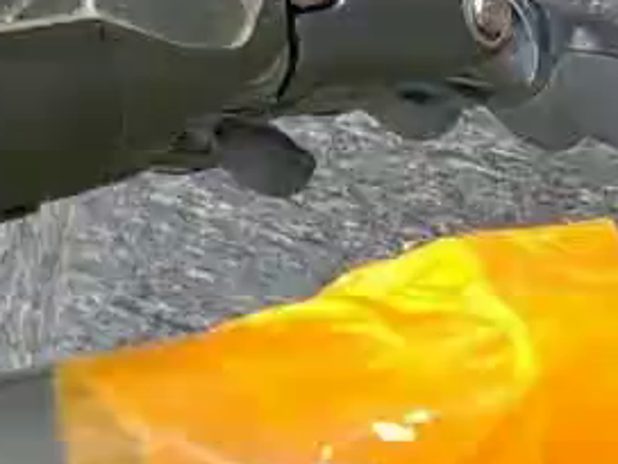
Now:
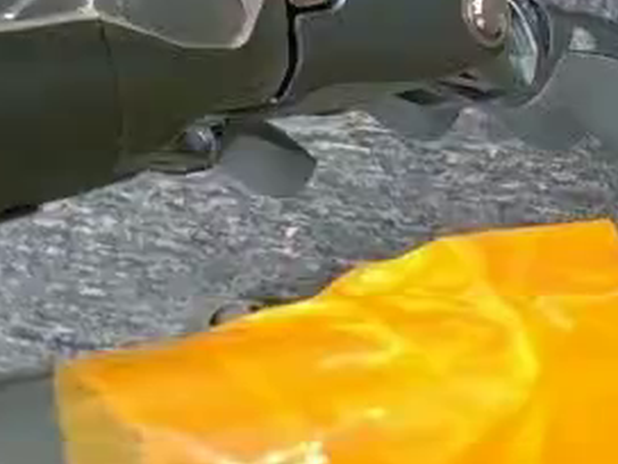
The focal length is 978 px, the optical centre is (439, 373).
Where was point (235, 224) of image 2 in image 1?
[352, 228]
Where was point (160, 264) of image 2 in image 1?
[270, 259]
